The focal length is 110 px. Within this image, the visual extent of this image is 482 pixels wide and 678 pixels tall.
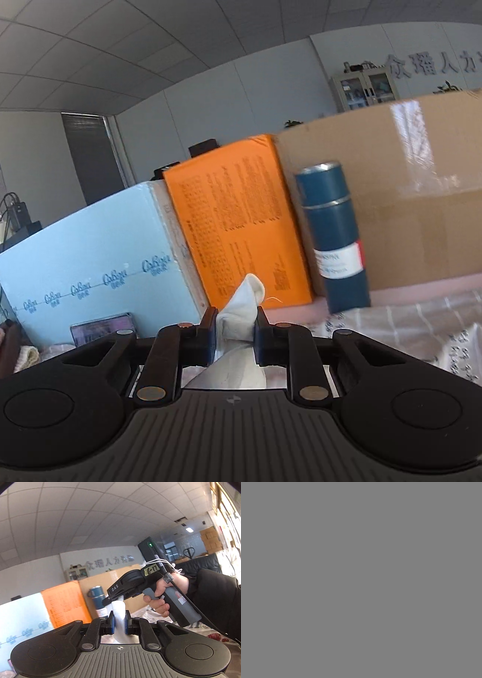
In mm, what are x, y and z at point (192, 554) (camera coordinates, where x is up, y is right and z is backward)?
(808, 1851, -2408)

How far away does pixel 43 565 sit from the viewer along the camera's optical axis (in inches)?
129.09

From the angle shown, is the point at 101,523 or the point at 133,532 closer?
the point at 101,523

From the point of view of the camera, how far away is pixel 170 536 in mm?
5574

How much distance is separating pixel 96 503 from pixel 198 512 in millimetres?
4070

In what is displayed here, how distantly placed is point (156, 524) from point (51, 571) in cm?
444.1

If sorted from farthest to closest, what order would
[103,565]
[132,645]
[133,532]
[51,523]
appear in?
[103,565] > [133,532] > [51,523] > [132,645]

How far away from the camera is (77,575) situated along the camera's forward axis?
3745 millimetres

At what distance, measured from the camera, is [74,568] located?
372.8cm

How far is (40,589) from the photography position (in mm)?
3097

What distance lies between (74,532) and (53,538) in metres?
0.614

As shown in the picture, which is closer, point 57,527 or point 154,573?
point 154,573

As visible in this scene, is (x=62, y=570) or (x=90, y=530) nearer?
(x=90, y=530)

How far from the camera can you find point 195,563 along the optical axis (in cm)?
141.4

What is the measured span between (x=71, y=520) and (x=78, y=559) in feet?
6.894

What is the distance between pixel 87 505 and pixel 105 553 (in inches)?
119.70

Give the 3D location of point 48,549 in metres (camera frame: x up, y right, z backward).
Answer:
(1.184, -2.354, -2.980)

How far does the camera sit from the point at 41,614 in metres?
0.369

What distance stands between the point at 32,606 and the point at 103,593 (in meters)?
0.331

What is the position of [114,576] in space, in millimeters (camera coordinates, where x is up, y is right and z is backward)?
(56, -35, -643)

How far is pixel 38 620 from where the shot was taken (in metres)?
0.350

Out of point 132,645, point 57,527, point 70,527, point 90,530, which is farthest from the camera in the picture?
point 90,530

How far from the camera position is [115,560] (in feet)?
16.986
